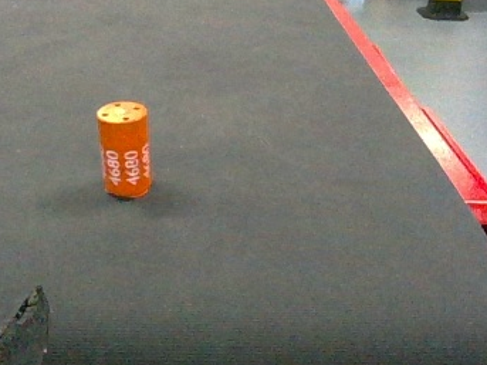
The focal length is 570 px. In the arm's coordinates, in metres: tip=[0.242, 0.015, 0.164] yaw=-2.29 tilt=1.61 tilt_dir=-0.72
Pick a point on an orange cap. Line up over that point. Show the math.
Orange cap: pixel (122, 120)
Going straight down, the gripper lands: below the picture
Offset right in the picture ≈ -0.095 m
Offset up in the picture ≈ 0.380 m
Picture right, in the arm's axes = (cos(yaw), sin(yaw)) = (cos(-2.29), sin(-2.29)) = (-0.659, -0.752)
Picture up, in the arm's axes = (-sin(yaw), cos(yaw)) = (0.752, -0.659)
Move = offset right × picture right + offset up × picture up = -0.095 × (-0.659, -0.752) + 0.380 × (0.752, -0.659) = (0.348, -0.179) m
New position = tip + move = (0.242, 0.015) + (0.348, -0.179) = (0.590, -0.164) m
Length of the move = √(0.348² + (-0.179)²) = 0.391 m
Lined up before moving (within 0.02 m)? 0.391 ≥ 0.02, so no
